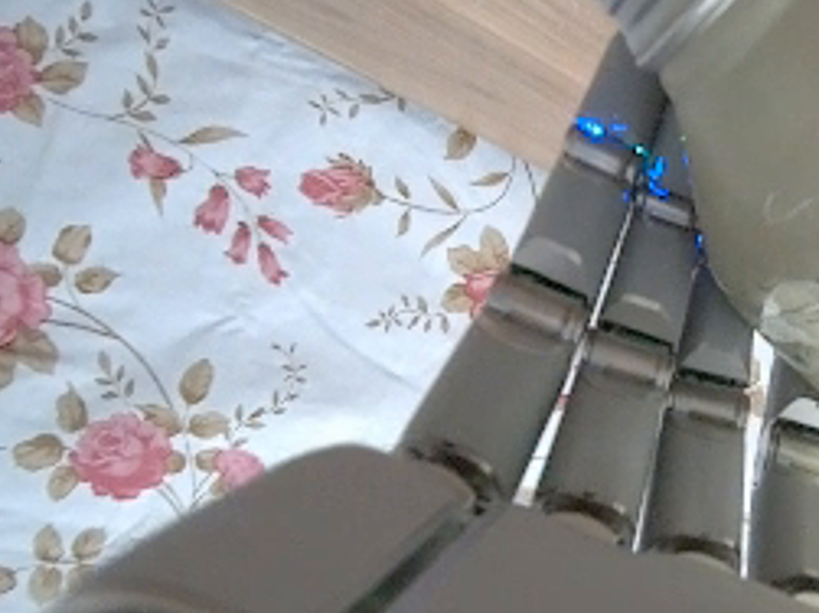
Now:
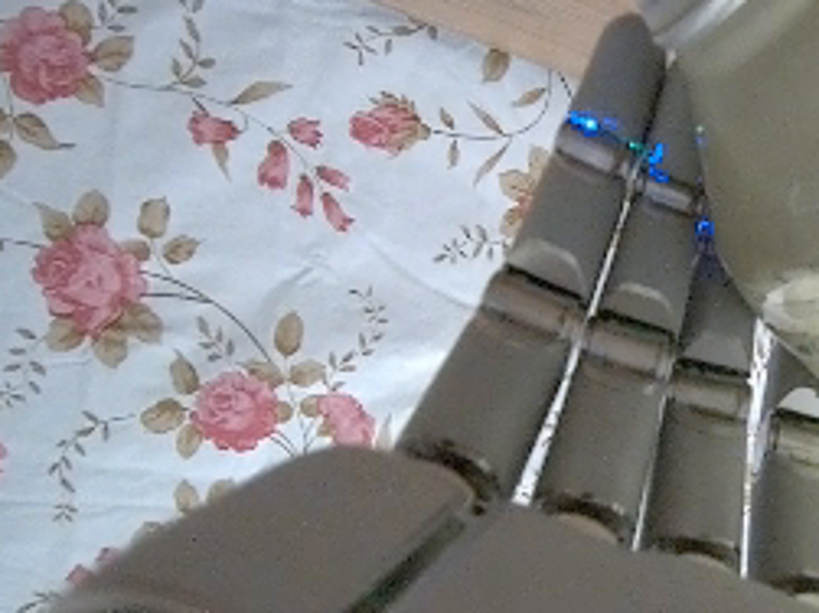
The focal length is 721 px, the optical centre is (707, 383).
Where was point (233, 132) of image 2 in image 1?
[175, 170]
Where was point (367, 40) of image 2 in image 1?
[332, 102]
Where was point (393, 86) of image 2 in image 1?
[352, 149]
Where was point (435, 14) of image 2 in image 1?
[404, 88]
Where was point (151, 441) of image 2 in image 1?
[19, 478]
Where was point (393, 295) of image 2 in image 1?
[317, 355]
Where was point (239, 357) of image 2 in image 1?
[138, 399]
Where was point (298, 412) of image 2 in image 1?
[192, 465]
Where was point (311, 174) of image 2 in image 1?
[251, 223]
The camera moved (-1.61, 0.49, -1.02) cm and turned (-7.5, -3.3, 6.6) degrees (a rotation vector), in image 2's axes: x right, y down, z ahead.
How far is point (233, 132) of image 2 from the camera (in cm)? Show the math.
In image 1: (175, 170)
Lens distortion: small, but non-square pixels can throw off triangulation
Depth by eye ≈ 44.3 cm
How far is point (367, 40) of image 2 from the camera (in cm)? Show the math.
In image 1: (332, 102)
Lens distortion: small, but non-square pixels can throw off triangulation
Depth by eye ≈ 45.6 cm
